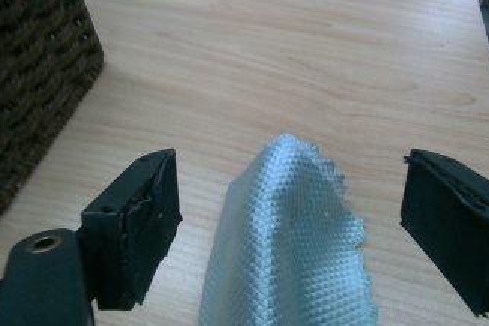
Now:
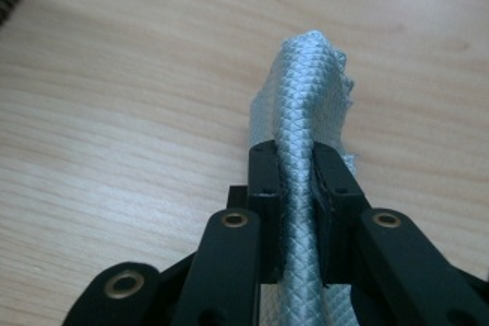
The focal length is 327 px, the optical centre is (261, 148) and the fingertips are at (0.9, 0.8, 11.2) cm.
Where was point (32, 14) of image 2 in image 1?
[110, 83]
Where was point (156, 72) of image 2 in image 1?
[210, 128]
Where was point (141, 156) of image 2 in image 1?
[202, 197]
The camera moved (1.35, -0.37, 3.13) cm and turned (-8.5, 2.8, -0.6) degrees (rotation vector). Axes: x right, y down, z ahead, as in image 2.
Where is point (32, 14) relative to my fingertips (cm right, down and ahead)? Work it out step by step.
Match in image 1: (110, 83)
Lens distortion: small
Corrected for the turn = (110, 83) rotated by (8.5, -2.8, 0.6) degrees = (84, 26)
Shift in x = 84 - 32 = 52 px
Pixels from centre = 84 - 261 = -177 px
Depth = (focal length × move right - pixels from centre × move ahead) / shift = (327 × 1.35 - (-177) × 3.13) / 52 = (441.45 - (-554.01)) / 52 = 995.46 / 52 = 19.1 cm
Right of the camera = (x - centre x) × depth / focal length = (32 - 261) × 19.1 / 327 = -13.4 cm
Down from the camera = (y - centre y) × depth / focal length = (14 - 148) × 19.1 / 327 = -7.8 cm
From the fingertips = (right, down, depth) - fingertips = (-13.4, -7.8, 19.1) - (0.9, 0.8, 11.2) = (-14.3, -8.6, 7.9) cm
Between the fingers? no
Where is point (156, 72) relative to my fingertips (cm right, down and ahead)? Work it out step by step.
Match in image 1: (210, 128)
Lens distortion: small
Corrected for the turn = (210, 128) rotated by (8.5, -2.8, 0.6) degrees = (193, 77)
Shift in x = 193 - 156 = 37 px
Pixels from centre = 193 - 261 = -68 px
Depth = (focal length × move right - pixels from centre × move ahead) / shift = (327 × 1.35 - (-68) × 3.13) / 37 = (441.45 - (-212.84)) / 37 = 654.29 / 37 = 17.7 cm
Right of the camera = (x - centre x) × depth / focal length = (156 - 261) × 17.7 / 327 = -5.7 cm
Down from the camera = (y - centre y) × depth / focal length = (72 - 148) × 17.7 / 327 = -4.1 cm
From the fingertips = (right, down, depth) - fingertips = (-5.7, -4.1, 17.7) - (0.9, 0.8, 11.2) = (-6.6, -4.9, 6.5) cm
Between the fingers? no
